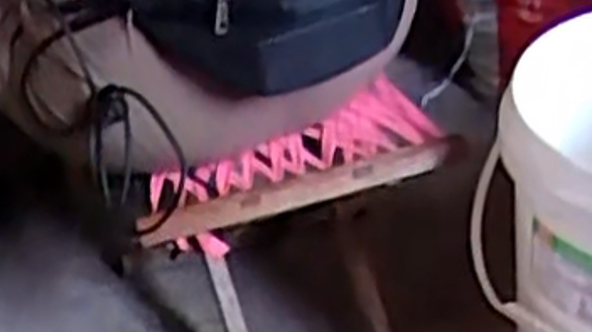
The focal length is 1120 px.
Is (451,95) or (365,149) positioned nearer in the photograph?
(365,149)

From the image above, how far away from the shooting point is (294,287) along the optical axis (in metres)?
1.321

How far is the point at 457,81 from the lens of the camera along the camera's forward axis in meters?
1.715

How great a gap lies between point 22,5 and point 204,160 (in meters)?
0.234

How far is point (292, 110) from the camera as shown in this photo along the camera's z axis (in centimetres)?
107.5

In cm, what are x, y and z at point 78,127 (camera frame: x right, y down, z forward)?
(-19.4, -3.5, 99.1)

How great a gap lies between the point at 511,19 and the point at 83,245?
71.7cm

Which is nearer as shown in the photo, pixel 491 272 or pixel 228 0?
pixel 228 0

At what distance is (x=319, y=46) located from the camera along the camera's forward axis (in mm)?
1010

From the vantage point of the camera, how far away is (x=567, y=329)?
1053mm

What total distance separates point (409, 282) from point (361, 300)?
5.8 cm

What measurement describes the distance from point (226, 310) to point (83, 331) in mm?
227

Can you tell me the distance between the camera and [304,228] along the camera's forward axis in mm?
1388

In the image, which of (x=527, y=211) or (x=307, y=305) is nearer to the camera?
(x=527, y=211)

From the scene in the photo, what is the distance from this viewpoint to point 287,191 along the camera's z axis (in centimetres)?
103.8

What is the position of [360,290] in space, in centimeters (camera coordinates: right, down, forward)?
(7.3, 14.4, 129.7)

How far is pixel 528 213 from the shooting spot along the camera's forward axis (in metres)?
1.024

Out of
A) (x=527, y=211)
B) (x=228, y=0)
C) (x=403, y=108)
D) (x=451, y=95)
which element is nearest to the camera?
(x=228, y=0)

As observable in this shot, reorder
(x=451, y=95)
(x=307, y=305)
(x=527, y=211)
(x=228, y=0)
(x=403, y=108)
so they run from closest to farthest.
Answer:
(x=228, y=0)
(x=527, y=211)
(x=403, y=108)
(x=307, y=305)
(x=451, y=95)

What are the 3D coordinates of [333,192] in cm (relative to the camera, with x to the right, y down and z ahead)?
(3.5, 2.5, 106.0)

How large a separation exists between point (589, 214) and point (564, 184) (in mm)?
32

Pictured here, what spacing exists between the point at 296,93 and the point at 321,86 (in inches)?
1.17

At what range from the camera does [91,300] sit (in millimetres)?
1365
